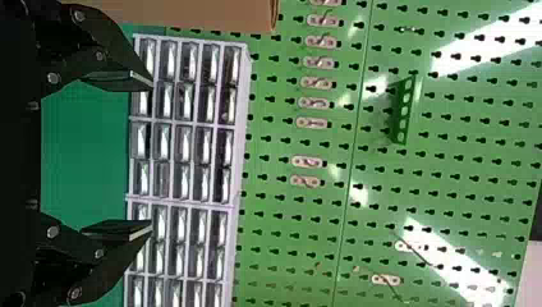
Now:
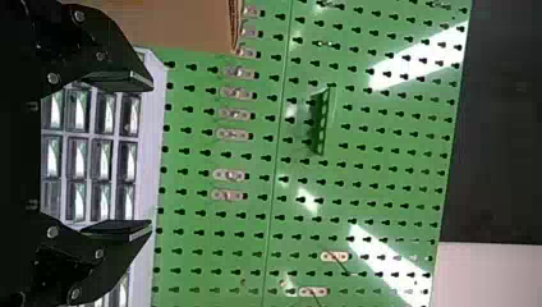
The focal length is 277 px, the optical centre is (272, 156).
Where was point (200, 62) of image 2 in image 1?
[282, 53]
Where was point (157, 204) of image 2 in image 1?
[241, 187]
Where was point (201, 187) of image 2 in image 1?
[281, 173]
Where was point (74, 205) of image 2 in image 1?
[181, 185]
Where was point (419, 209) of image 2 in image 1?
[507, 203]
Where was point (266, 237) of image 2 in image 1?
[341, 223]
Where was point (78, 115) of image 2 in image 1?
[186, 105]
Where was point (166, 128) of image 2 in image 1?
[250, 117]
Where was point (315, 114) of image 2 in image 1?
[395, 102]
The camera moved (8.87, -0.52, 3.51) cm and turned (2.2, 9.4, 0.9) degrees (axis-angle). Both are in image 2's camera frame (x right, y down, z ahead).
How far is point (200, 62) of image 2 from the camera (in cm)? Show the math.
In image 1: (282, 53)
Lens distortion: small
Without the rotation = (282, 53) rotated by (-2.2, -9.4, -0.9) degrees = (235, 64)
Parallax in x = 235 − 200 = 35 px
Pixels from centre = 235 − 272 = -37 px
Depth = (focal length × move right − pixels from centre × move ahead) ÷ parallax = (277 × 8.87 − (-37) × 3.51) ÷ 35 = (2456.99 − (-129.87)) ÷ 35 = 2586.86 ÷ 35 = 73.9 cm
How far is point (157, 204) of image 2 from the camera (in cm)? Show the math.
In image 1: (241, 187)
Lens distortion: small
Without the rotation = (241, 187) rotated by (-2.2, -9.4, -0.9) degrees = (194, 200)
Parallax in x = 194 − 157 = 37 px
Pixels from centre = 194 − 272 = -78 px
Depth = (focal length × move right − pixels from centre × move ahead) ÷ parallax = (277 × 8.87 − (-78) × 3.51) ÷ 37 = (2456.99 − (-273.78)) ÷ 37 = 2730.77 ÷ 37 = 73.8 cm
